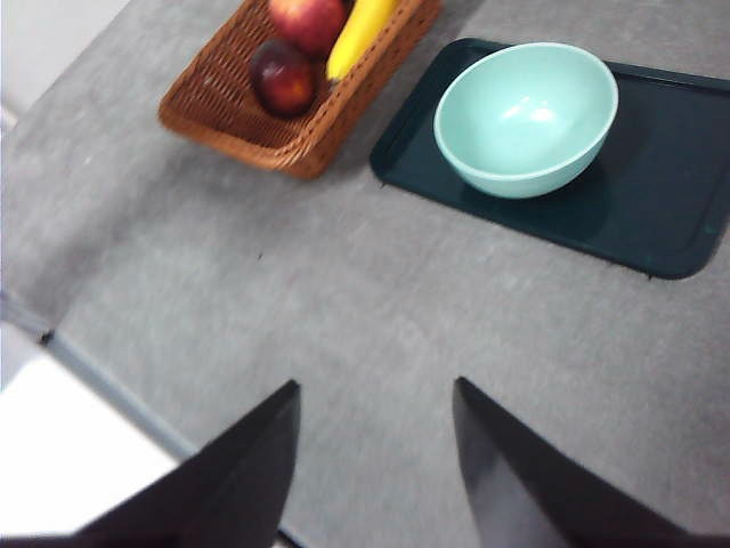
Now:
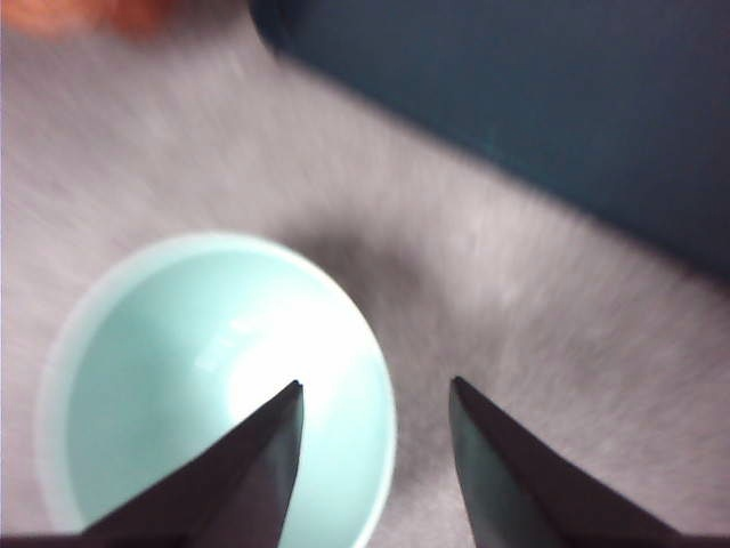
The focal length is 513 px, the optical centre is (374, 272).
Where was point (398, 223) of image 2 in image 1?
[447, 252]
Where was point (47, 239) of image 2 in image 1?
[248, 278]
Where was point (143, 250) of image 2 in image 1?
[303, 279]
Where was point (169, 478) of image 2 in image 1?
on the gripper
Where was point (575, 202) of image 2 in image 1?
[543, 232]
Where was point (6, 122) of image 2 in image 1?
[227, 221]
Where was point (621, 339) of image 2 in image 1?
[575, 300]
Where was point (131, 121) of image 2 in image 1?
[299, 215]
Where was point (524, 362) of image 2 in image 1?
[521, 317]
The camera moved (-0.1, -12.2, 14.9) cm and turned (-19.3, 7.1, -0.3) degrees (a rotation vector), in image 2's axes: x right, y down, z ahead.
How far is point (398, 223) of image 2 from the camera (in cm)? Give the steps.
Same point in image 1: (447, 252)
Lens distortion: small
Corrected for the turn = (447, 252) rotated by (19.3, -7.1, 0.3) degrees = (386, 71)
Shift in y = 71 - 223 = -152 px
Pixels from centre = 71 - 272 = -201 px
Depth = (focal length * move down - pixels from centre * move ahead) / shift = (513 * (-12.2) - (-201) * 14.9) / (-152) = (-6258.6 - (-2994.9)) / (-152) = -3263.7 / (-152) = 21.5 cm
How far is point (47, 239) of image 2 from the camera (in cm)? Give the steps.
Same point in image 1: (248, 278)
Lens distortion: small
Corrected for the turn = (248, 278) rotated by (19.3, -7.1, 0.3) degrees = (169, 94)
Shift in y = 94 - 239 = -145 px
Pixels from centre = 94 - 272 = -178 px
Depth = (focal length * move down - pixels from centre * move ahead) / shift = (513 * (-12.2) - (-178) * 14.9) / (-145) = (-6258.6 - (-2652.2)) / (-145) = -3606.4 / (-145) = 24.9 cm
